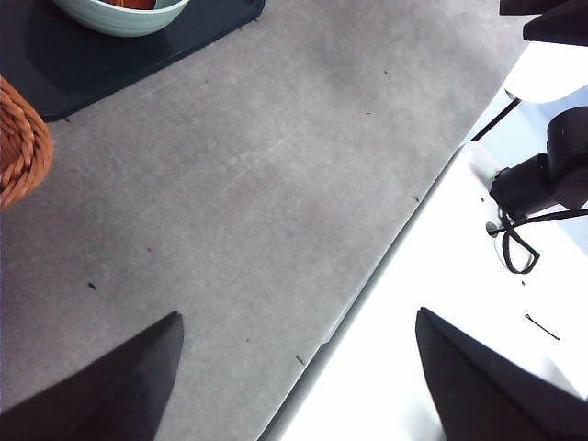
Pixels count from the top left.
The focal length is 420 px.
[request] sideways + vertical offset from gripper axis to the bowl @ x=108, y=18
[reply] Aligning the claw with the bowl @ x=108, y=18 in the gripper's own frame takes 5.3 inches to the left and 4.0 inches up.
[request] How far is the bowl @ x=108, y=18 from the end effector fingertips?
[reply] That's about 10.7 inches.
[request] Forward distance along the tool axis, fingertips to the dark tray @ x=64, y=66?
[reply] 8.8 inches forward.
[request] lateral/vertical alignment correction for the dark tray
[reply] That's 6.9 inches to the left and 2.7 inches up.
